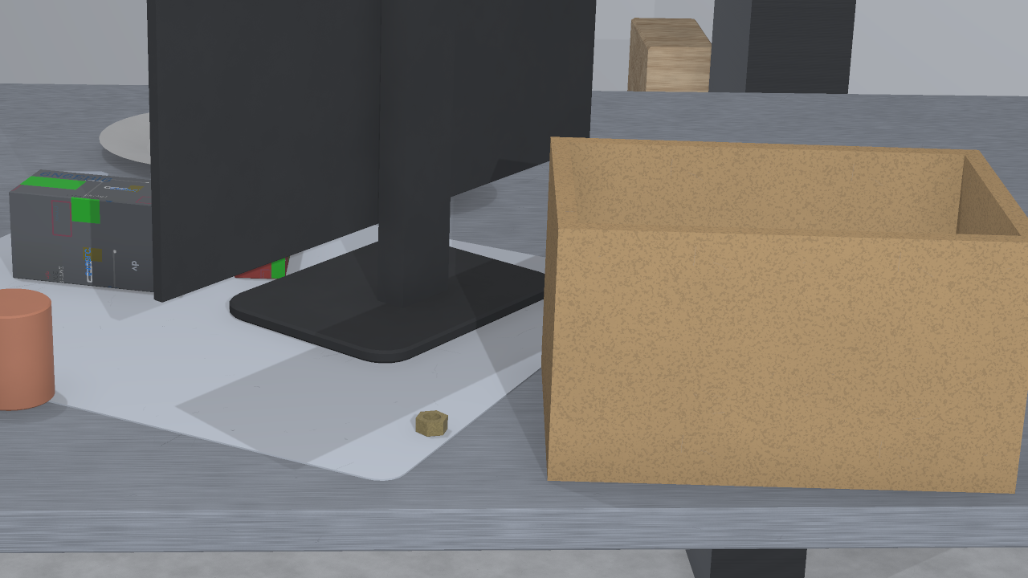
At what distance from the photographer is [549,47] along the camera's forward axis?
5.845 feet

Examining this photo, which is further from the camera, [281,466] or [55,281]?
[55,281]

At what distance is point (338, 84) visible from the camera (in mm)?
1577

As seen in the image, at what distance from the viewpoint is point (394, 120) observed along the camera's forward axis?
1.614 metres

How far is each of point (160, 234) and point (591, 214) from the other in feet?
0.984

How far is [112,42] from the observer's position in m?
5.011

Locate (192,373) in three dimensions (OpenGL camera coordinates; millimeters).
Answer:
(-227, -60, -1550)

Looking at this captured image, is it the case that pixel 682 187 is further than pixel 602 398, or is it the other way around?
pixel 682 187

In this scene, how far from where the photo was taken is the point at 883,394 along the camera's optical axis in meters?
1.385

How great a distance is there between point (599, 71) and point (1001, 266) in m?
3.106

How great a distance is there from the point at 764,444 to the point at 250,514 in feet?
1.072

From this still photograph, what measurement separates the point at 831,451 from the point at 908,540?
7.4 centimetres

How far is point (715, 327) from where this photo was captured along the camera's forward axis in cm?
136.9

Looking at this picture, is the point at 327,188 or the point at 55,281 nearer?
the point at 327,188

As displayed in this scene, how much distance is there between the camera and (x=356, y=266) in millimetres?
1742

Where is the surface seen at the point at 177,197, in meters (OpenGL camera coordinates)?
(-0.225, 0.061, -1.468)

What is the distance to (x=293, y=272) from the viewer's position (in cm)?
175.3
